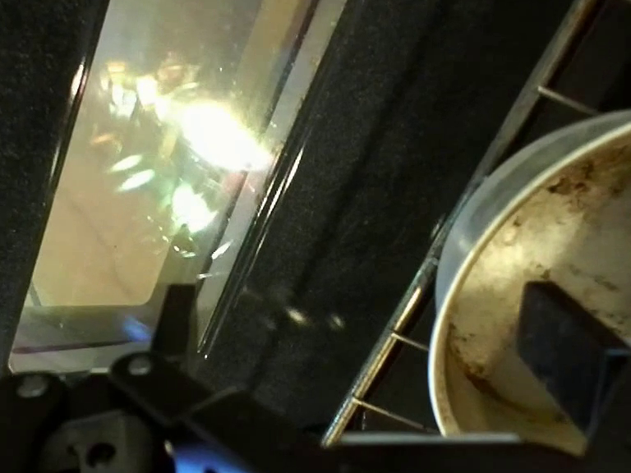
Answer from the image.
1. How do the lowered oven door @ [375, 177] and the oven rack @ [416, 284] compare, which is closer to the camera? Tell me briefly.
Should be the oven rack.
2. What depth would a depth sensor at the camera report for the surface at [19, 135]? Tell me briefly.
The depth is 25.1 cm.
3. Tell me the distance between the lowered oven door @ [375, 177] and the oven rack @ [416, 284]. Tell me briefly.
About 16.6 cm.
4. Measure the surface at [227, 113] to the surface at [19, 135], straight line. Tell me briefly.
roughly 14.8 cm
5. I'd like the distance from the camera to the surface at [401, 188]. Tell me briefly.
I'd say 44.5 cm.
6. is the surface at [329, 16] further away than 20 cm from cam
Yes.
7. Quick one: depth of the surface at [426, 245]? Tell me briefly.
About 50.9 cm from the camera.
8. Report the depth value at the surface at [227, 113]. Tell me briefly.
The depth is 37.4 cm.
